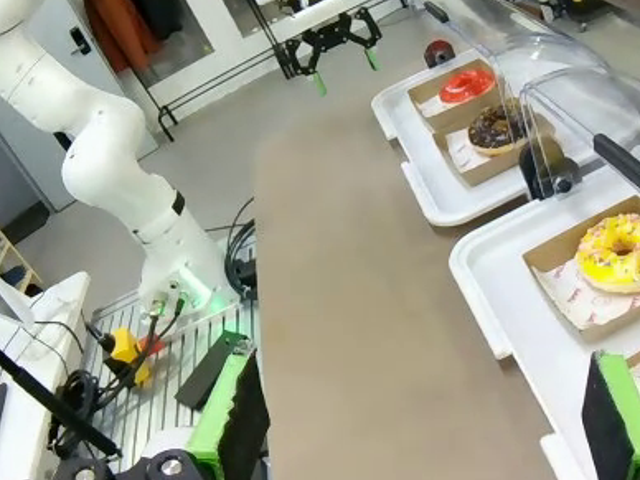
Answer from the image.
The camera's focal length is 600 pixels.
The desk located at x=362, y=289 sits 0.725 metres from the camera.
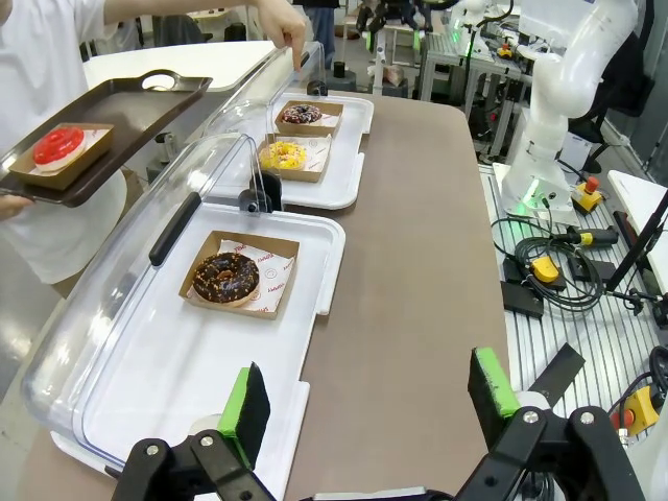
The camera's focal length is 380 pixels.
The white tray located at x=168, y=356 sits 0.447 metres from the camera.
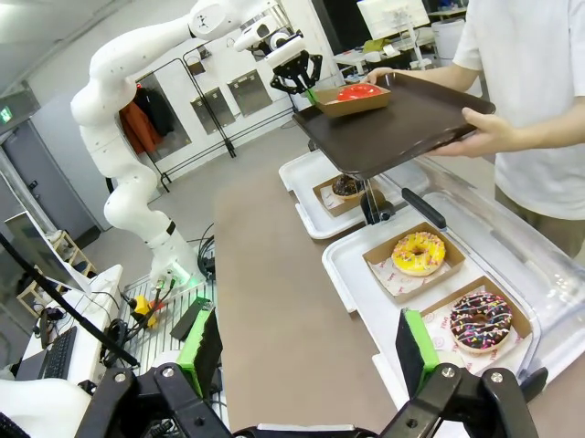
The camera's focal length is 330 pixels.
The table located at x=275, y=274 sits 0.716 metres from the camera.
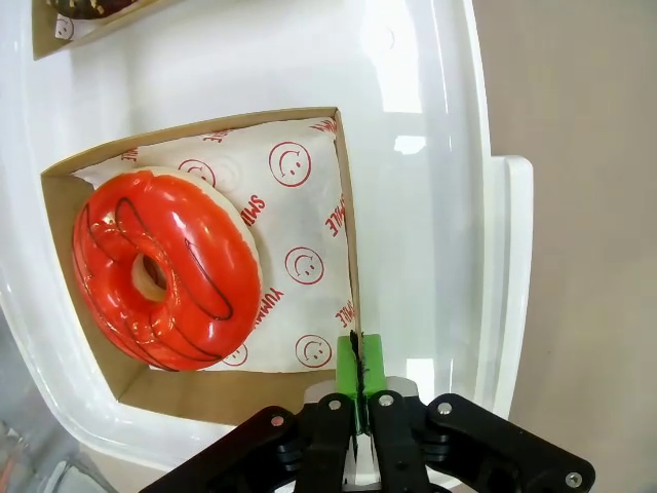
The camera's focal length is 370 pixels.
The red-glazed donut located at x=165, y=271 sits 0.135 metres from the camera.
